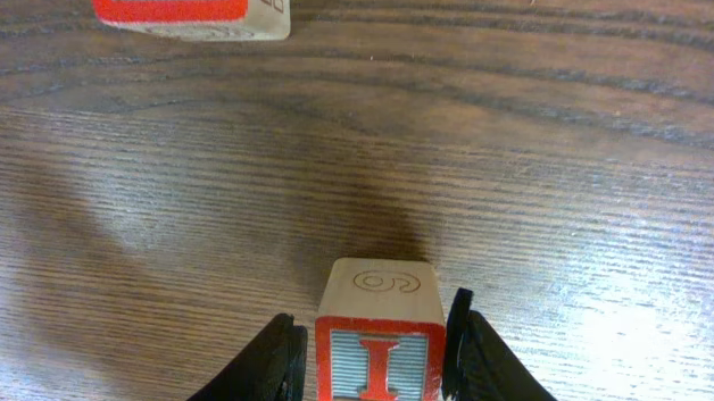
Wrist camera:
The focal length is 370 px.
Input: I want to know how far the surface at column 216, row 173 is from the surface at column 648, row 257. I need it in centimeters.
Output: 12.7 centimeters.
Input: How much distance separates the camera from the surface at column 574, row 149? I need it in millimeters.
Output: 97 millimeters.
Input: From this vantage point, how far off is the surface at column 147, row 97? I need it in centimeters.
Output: 10.3 centimeters.
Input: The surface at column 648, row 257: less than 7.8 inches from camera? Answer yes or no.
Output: Yes.
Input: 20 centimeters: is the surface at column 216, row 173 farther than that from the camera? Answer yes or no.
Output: No.
